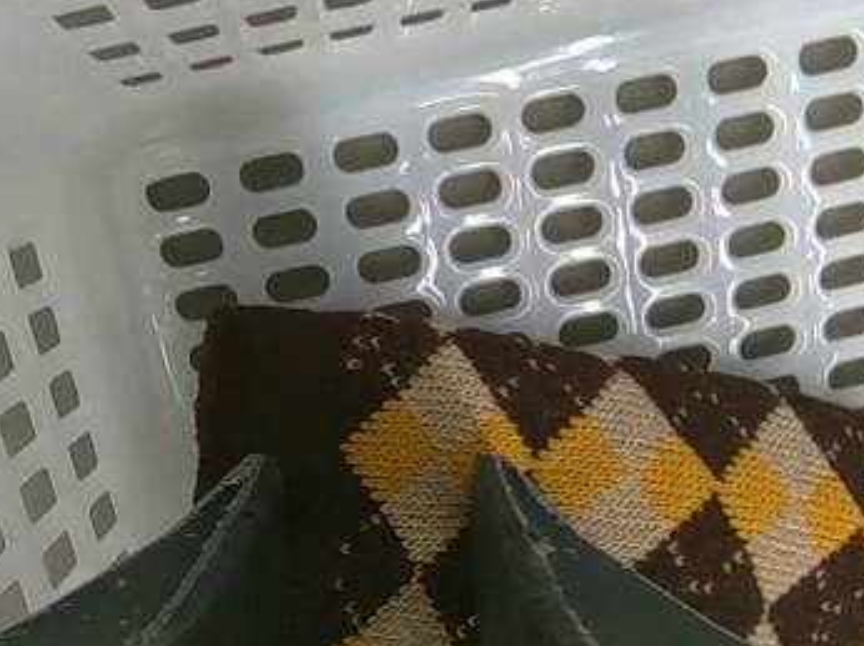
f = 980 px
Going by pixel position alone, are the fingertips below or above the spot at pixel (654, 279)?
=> Below
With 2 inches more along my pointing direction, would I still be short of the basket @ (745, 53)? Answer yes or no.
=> Yes
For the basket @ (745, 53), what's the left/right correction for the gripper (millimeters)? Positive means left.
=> -62
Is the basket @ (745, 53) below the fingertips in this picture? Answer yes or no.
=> No
